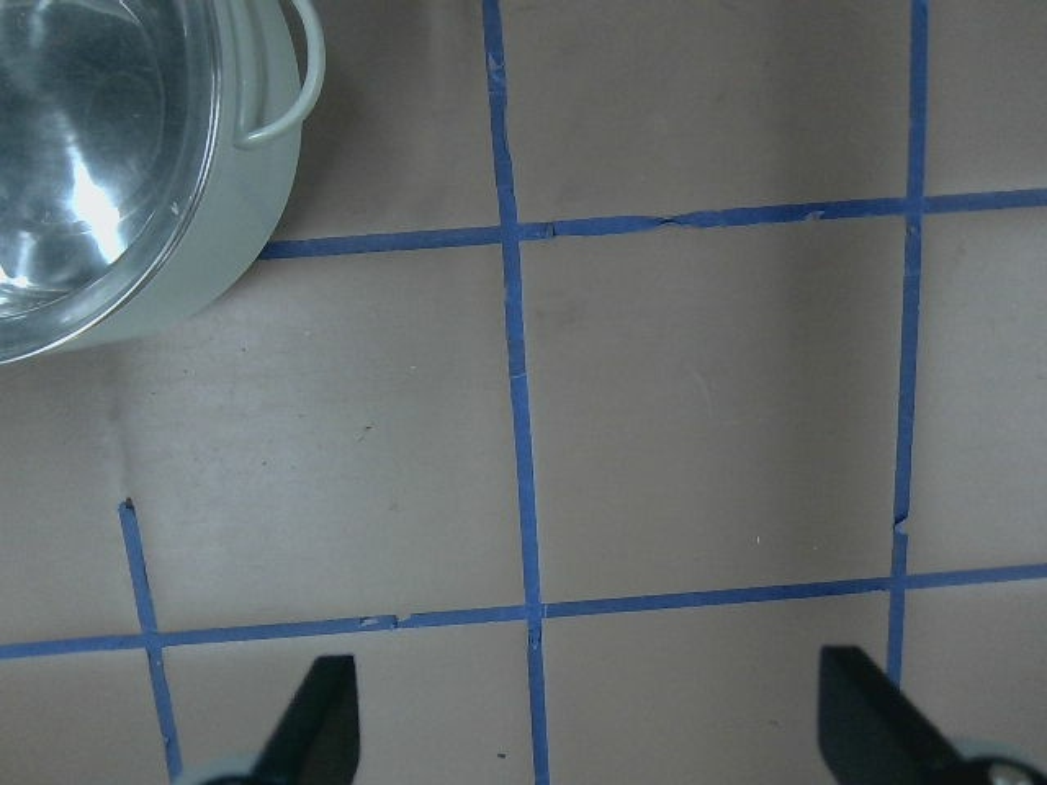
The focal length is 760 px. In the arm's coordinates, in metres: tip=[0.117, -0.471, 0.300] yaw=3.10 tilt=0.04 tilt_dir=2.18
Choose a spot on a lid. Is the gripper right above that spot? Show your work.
Lid: pixel (107, 80)
Where the gripper would land: (534, 415)
Offset right in the picture ≈ -0.210 m
Offset up in the picture ≈ 0.183 m
Picture right, in the arm's axes = (cos(yaw), sin(yaw)) = (cos(3.10), sin(3.10)) = (-0.999, 0.042)
Picture up, in the arm's axes = (-sin(yaw), cos(yaw)) = (-0.042, -0.999)
Move = offset right × picture right + offset up × picture up = -0.210 × (-0.999, 0.042) + 0.183 × (-0.042, -0.999) = (0.202, -0.192) m
New position = tip + move = (0.117, -0.471) + (0.202, -0.192) = (0.319, -0.663) m
Length of the move = √(0.202² + (-0.192)²) = 0.279 m
Lined up (within 0.02 m)? 0.279 ≥ 0.02, so no
